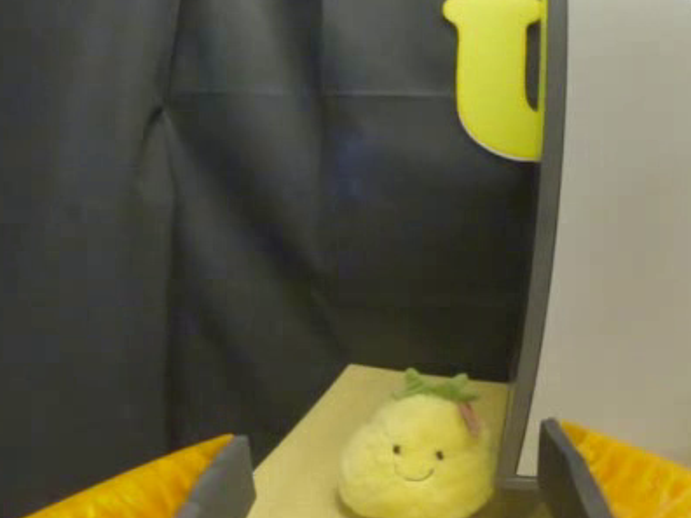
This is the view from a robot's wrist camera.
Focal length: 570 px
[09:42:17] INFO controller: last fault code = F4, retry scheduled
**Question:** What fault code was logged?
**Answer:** F4

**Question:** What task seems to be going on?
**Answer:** The gripper seems to be approaching a soft toy with a smiling face, perhaps to pick it up.

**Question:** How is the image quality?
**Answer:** Soft and slightly blurry, but adequately lit.

**Question:** How far off is the yellow plush toy at (x=417, y=459) from whoever took this picture? [inches] Tell me briefly.
**Answer:** About 23.2 in from the camera.

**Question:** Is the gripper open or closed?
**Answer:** The gripper is open, with its fingers spread wide apart.

